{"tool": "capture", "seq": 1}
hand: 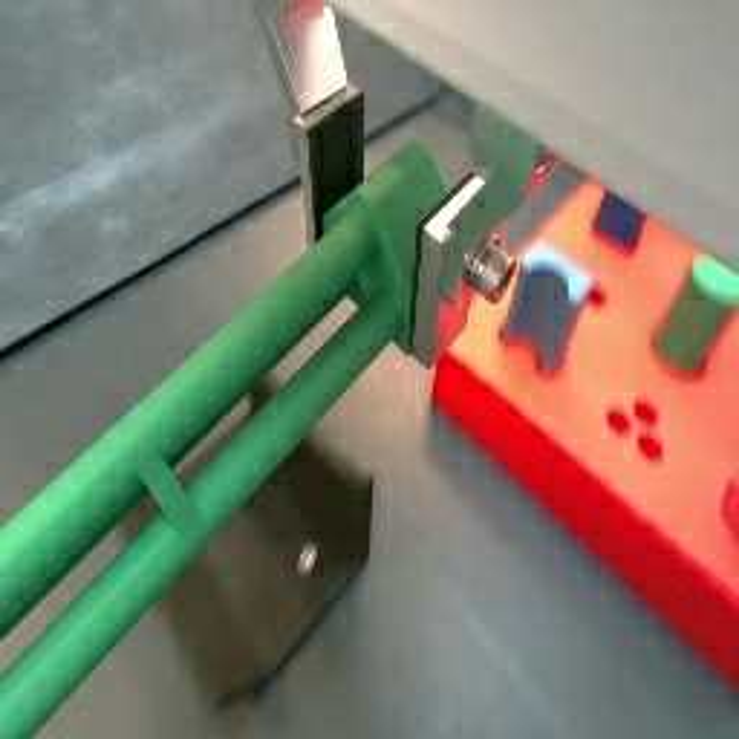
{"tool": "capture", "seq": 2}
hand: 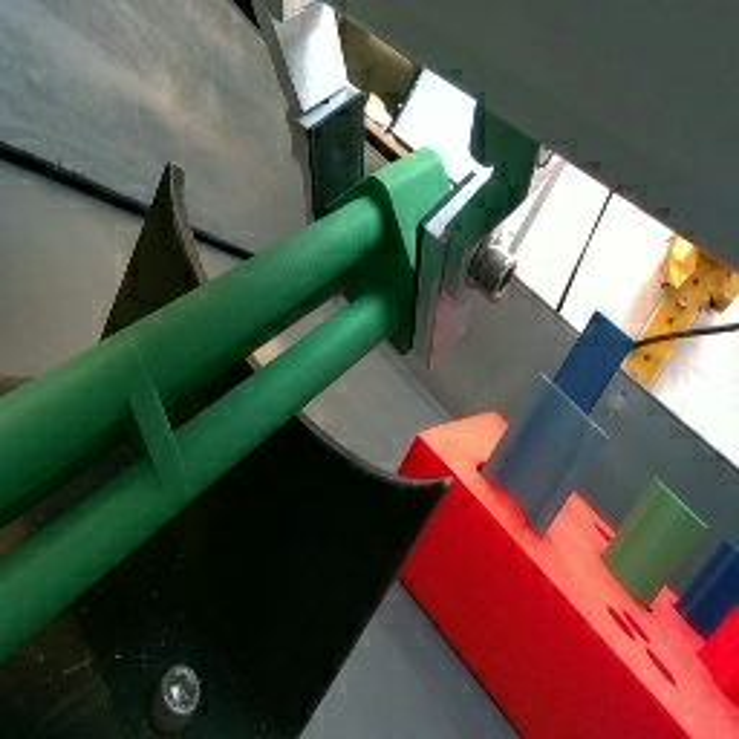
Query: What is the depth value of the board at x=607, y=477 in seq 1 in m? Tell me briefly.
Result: Estimated at 0.257 m.
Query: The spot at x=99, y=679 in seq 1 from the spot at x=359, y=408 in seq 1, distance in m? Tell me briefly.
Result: Around 0.203 m.
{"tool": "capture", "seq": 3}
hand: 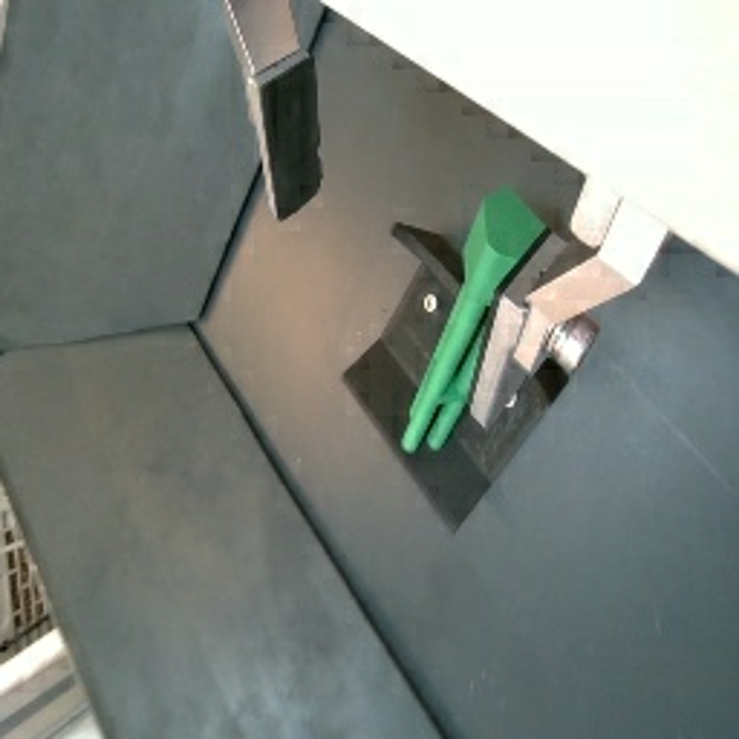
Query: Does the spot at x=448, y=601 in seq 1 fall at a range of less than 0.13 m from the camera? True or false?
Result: False
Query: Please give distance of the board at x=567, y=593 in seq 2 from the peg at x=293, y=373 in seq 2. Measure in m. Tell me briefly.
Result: Best guess: 0.153 m.
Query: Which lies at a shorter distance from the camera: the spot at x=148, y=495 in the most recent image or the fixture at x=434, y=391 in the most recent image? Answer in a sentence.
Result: The fixture at x=434, y=391 in the most recent image is nearer.
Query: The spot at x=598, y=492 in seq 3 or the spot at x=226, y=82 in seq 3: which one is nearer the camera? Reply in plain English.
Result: The spot at x=598, y=492 in seq 3, by the look of it.
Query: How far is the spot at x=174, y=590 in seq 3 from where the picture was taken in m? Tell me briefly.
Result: Estimated at 0.394 m.
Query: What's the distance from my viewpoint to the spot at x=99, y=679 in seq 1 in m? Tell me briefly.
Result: Close to 0.246 m.
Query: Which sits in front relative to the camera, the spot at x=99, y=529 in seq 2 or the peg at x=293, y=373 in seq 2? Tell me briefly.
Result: the spot at x=99, y=529 in seq 2
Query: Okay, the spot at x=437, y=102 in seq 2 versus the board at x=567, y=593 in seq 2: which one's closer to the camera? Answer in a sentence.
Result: Pretty sure it's the board at x=567, y=593 in seq 2.
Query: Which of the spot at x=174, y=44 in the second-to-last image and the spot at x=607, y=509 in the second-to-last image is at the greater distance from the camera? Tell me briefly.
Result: Farther: the spot at x=607, y=509 in the second-to-last image
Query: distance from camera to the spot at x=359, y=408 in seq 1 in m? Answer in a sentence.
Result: The spot at x=359, y=408 in seq 1 sits about 0.343 m away.
